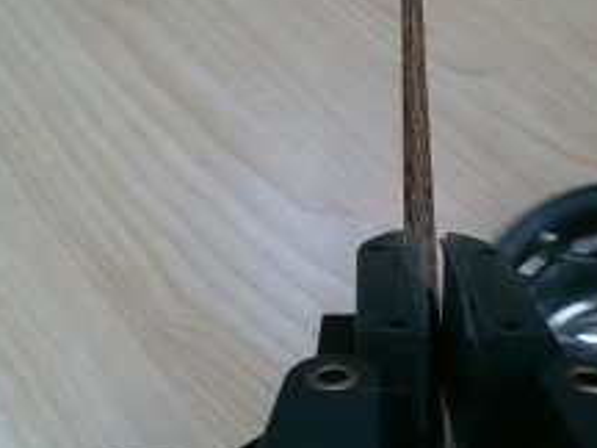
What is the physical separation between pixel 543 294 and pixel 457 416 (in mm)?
100

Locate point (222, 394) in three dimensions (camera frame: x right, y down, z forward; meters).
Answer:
(-0.023, 0.052, 0.184)

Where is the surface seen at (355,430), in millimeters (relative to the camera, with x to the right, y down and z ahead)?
(6, 22, 63)

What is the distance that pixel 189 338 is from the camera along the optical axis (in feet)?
0.63

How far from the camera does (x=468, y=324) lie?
0.265 ft

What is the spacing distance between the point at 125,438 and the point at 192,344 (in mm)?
33

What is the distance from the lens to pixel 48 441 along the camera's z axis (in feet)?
0.58

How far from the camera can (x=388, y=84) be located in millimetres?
256

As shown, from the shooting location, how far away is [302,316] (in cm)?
19.8

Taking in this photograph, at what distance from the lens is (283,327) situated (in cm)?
19.6

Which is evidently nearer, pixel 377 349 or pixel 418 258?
pixel 377 349

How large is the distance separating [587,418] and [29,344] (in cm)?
17.3

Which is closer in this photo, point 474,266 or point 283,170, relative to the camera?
point 474,266

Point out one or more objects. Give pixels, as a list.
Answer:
- thin dark wooden chopstick [410, 100]

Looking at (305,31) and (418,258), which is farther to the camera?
(305,31)

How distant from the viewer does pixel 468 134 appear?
0.801 ft

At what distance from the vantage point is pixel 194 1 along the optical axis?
0.28 m

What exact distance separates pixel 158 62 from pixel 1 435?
0.492 ft
